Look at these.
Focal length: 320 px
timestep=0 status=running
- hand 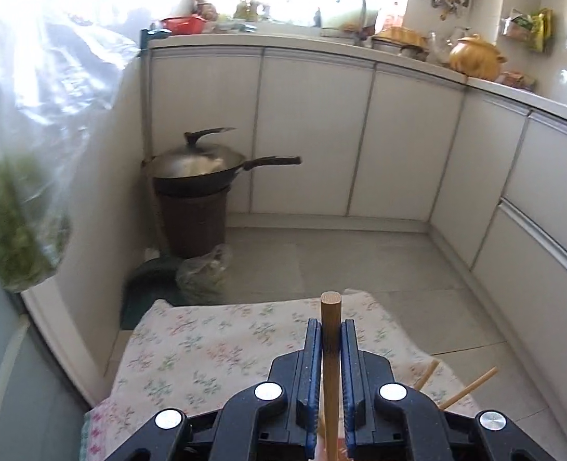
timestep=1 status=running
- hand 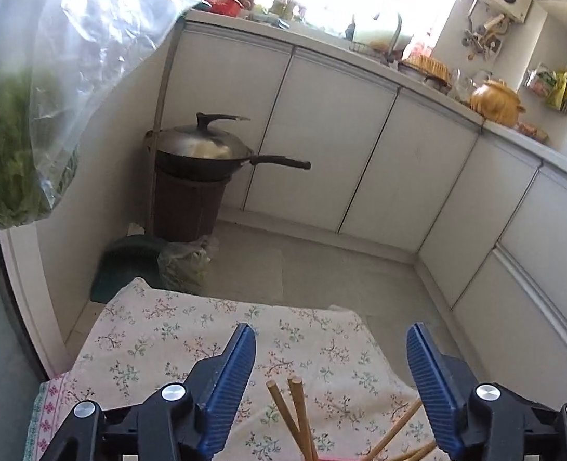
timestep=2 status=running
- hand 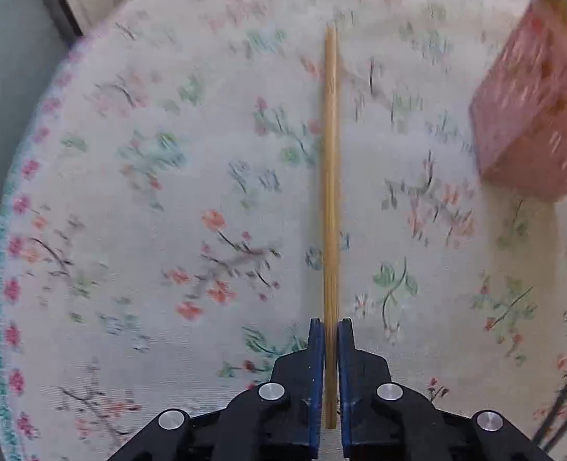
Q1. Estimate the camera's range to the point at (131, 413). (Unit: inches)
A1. About 5 inches

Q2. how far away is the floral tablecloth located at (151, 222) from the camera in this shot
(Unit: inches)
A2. About 6 inches

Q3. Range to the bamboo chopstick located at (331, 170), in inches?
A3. About 6 inches

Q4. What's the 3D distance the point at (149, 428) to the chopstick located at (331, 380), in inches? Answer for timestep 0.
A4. About 3 inches

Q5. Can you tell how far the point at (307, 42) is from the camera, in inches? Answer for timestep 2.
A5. About 8 inches

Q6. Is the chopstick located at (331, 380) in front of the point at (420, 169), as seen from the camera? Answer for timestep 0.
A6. Yes

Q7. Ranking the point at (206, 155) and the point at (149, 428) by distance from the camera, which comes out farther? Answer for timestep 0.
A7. The point at (206, 155)

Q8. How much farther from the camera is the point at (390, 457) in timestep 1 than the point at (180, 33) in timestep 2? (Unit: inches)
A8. 6 inches

